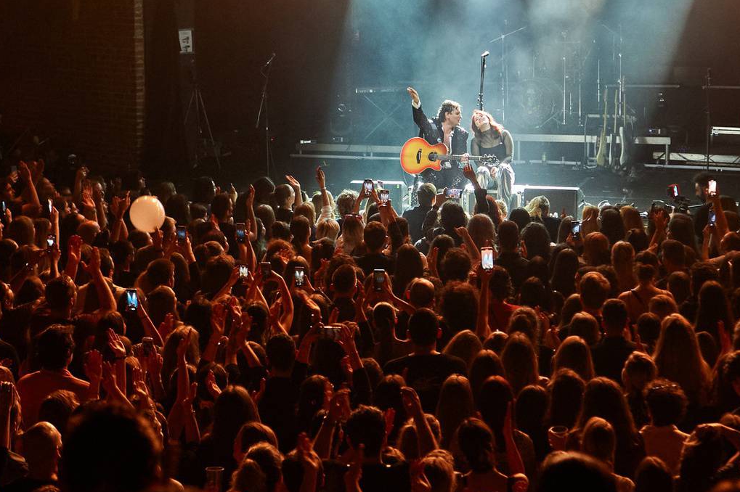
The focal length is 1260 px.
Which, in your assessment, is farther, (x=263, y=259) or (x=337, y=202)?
(x=337, y=202)

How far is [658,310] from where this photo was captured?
5699mm

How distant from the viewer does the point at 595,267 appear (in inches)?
283

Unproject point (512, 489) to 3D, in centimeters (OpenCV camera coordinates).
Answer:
(42, 71, 371)

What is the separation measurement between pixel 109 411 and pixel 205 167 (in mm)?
12303

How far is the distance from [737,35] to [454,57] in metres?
3.96

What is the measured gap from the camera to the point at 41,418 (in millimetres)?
4400

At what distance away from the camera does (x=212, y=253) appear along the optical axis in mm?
7397

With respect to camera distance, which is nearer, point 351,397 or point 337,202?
point 351,397

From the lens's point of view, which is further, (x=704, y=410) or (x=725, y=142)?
(x=725, y=142)

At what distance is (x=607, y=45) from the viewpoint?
17.1 metres

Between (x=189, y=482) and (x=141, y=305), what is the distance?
1669 millimetres

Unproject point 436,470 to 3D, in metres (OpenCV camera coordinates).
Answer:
(0.19, 0.63, 3.58)

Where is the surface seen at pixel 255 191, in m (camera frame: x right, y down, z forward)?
(-0.93, -0.45, 10.30)

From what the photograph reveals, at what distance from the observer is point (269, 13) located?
17.8 m

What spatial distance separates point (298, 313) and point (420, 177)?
25.6 ft

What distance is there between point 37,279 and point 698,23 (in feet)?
40.8

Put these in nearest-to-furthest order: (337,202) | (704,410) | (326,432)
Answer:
(326,432)
(704,410)
(337,202)

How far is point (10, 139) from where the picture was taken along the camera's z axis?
48.3 ft

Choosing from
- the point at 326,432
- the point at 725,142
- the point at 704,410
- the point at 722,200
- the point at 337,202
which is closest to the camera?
the point at 326,432

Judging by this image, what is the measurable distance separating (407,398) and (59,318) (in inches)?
93.6

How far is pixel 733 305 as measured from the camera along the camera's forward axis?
6.21 meters

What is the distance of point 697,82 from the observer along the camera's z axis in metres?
16.7
